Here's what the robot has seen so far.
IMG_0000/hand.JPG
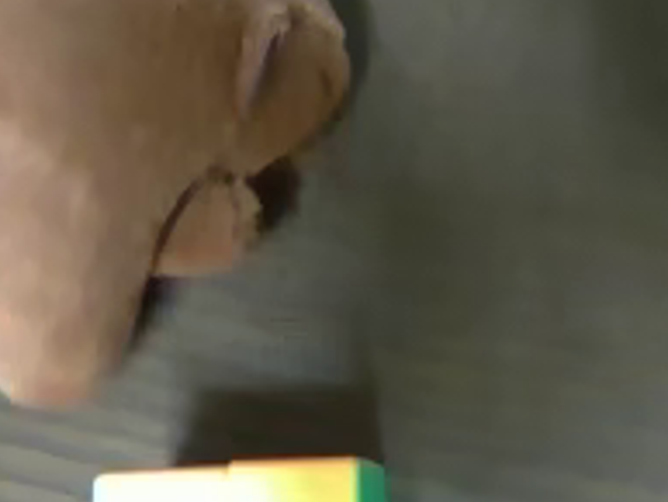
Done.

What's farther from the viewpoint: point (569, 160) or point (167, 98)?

point (569, 160)

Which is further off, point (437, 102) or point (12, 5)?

point (437, 102)

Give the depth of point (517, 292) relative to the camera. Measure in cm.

26.7 cm

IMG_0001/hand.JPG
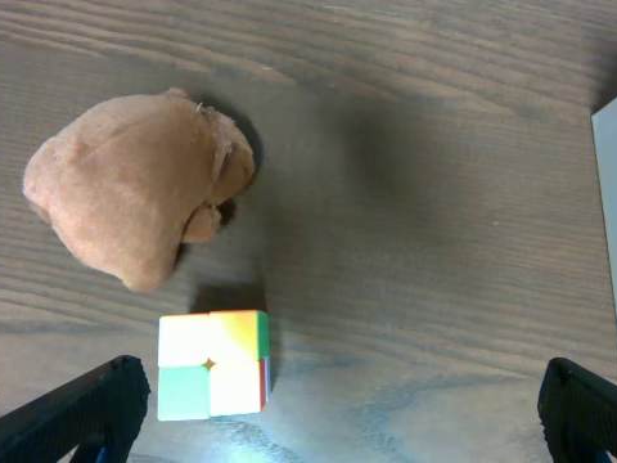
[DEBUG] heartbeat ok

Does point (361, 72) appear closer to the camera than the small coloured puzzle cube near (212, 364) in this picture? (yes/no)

no

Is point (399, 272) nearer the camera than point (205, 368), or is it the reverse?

point (205, 368)

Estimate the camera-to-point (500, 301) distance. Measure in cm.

26.2 cm

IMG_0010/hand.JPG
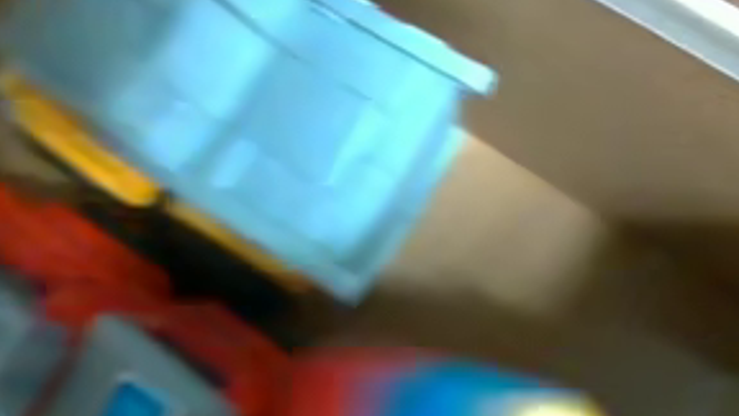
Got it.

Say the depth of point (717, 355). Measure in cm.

19.0 cm

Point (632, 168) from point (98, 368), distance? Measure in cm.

10.4 cm

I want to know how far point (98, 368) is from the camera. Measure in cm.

13.0 cm

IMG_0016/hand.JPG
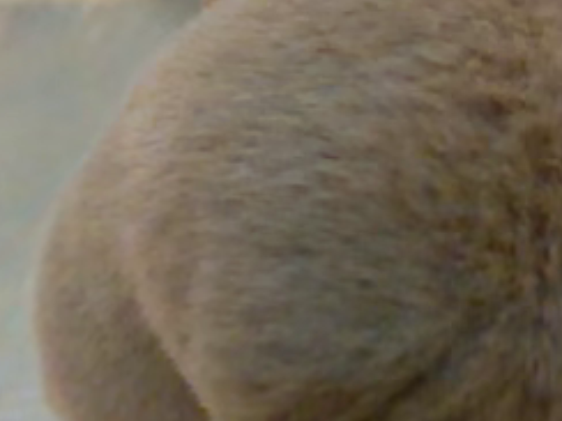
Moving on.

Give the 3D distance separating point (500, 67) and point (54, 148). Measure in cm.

22.5 cm

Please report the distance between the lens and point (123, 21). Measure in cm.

26.0 cm

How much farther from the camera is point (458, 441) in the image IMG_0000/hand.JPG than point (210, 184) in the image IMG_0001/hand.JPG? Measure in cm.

3.5 cm

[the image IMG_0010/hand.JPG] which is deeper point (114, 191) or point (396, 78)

point (114, 191)

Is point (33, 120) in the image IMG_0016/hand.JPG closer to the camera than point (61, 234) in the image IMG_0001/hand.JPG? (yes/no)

no

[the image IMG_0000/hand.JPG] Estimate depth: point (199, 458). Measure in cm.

27.0 cm

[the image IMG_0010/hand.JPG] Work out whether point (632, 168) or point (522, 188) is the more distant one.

point (522, 188)

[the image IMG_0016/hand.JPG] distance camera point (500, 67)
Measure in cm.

6.7 cm

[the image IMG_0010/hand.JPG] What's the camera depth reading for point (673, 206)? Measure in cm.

16.8 cm

